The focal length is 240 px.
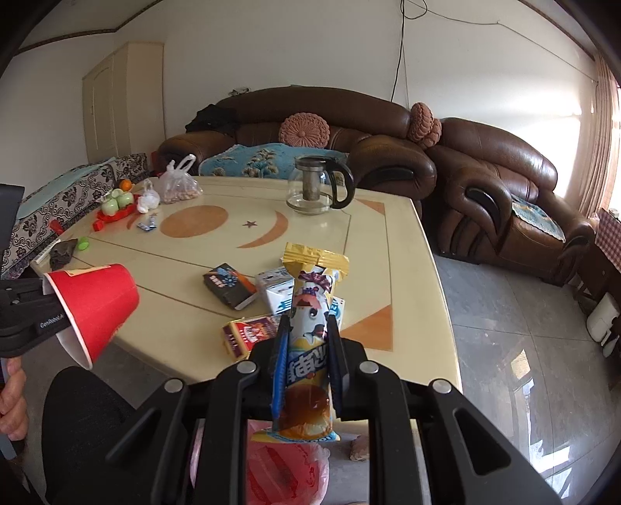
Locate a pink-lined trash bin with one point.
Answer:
(280, 474)

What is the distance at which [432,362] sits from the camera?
11.46 inches

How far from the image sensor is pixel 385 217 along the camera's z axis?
0.65 meters

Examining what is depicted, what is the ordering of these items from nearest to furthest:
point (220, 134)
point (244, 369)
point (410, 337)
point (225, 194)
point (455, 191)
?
point (244, 369) < point (410, 337) < point (225, 194) < point (455, 191) < point (220, 134)

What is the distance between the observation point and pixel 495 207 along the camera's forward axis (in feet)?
3.33

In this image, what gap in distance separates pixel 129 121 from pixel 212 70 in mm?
1006

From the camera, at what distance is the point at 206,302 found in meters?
0.37

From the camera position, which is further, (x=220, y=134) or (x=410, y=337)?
(x=220, y=134)

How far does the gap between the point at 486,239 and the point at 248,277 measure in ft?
4.58

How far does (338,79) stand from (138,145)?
2142 mm

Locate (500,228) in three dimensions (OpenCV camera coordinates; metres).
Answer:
(1.151, -0.202, 1.066)

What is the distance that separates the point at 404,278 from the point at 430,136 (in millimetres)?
1534

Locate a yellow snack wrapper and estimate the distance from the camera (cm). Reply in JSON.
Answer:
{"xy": [310, 310], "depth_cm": 10.6}

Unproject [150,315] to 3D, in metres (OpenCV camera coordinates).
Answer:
(-0.267, 0.090, 0.336)

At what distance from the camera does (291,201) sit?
2.101ft

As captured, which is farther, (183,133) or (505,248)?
(183,133)

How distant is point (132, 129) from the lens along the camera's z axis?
5.610 feet

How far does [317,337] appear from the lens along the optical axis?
99mm

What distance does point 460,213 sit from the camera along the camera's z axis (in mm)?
1111
